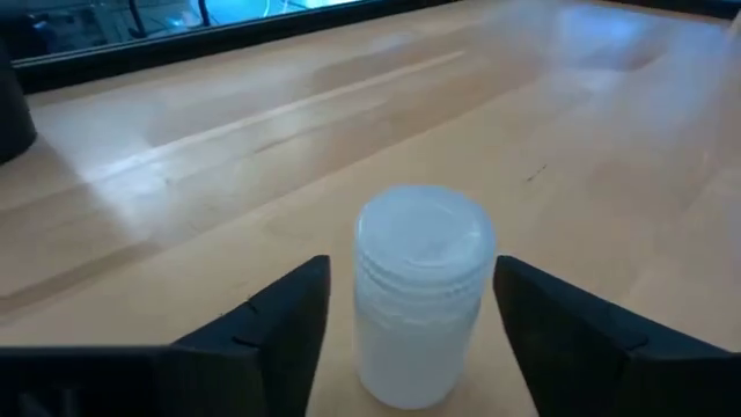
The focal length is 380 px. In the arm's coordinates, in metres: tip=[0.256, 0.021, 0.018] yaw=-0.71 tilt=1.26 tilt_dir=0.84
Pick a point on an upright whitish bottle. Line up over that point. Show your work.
Upright whitish bottle: at (419, 294)
Going straight down, the gripper lands at: (408, 277)
Error right in the image: about -0.001 m
Error up in the image: about -0.021 m
Image right, in the arm's axes = (cos(yaw), sin(yaw)) = (cos(-0.71), sin(-0.71)) = (0.758, -0.652)
Image up, in the arm's axes = (-sin(yaw), cos(yaw)) = (0.652, 0.758)
Move = error right * image right + error up * image up = -0.001 * (0.758, -0.652) + (-0.021) * (0.652, 0.758) = (-0.014, -0.015) m
Goal = tip + move = (0.256, 0.021) + (-0.014, -0.015) = (0.242, 0.006) m
Length of the move = sqrt((-0.014)^2 + (-0.015)^2) = 0.021 m
Lined up to begin with (within 0.02 m)? 0.021 >= 0.02, so no
